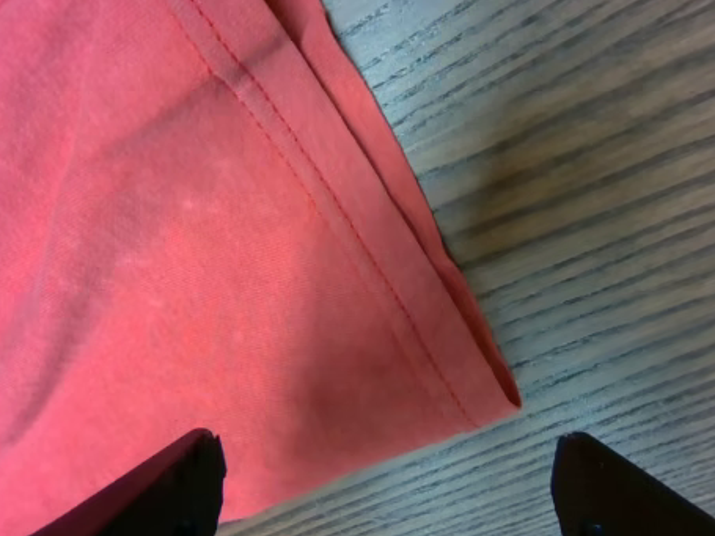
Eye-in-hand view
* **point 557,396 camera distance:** 14 cm.
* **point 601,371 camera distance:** 14 cm.
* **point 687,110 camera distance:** 12 cm.
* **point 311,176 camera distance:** 14 cm.
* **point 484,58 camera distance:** 12 cm.
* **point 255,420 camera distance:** 16 cm.
